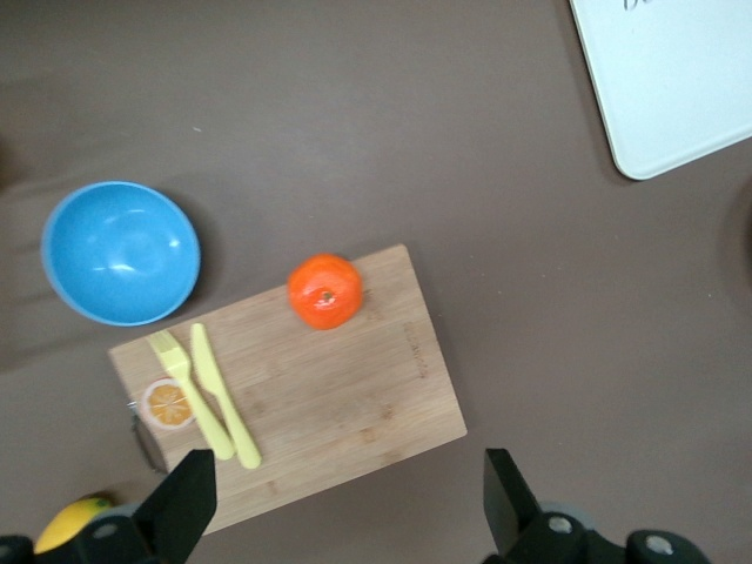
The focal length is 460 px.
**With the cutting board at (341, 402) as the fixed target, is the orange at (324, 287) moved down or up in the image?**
Down.

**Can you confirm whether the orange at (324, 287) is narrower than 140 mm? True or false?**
True.

